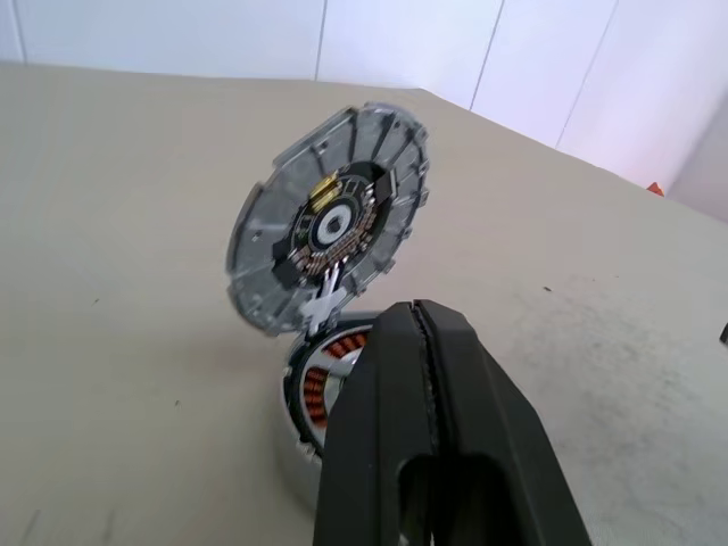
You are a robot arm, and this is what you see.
distance camera to the surface at 631,454: 21.0 centimeters.
the surface at 658,323 distance from lens: 32.1 centimeters.
dist the surface at 488,371 to the surface at 611,27: 112.1 centimeters.
foreground pick, the surface at 577,382 vs the surface at 611,27: The surface at 577,382.
the surface at 488,371 range from camera: 7.2 centimeters.
the surface at 354,16 camera depth: 72.0 centimeters.
est. distance the surface at 705,516 to the surface at 631,454: 3.3 centimeters.
depth reading for the surface at 705,516: 19.0 centimeters.
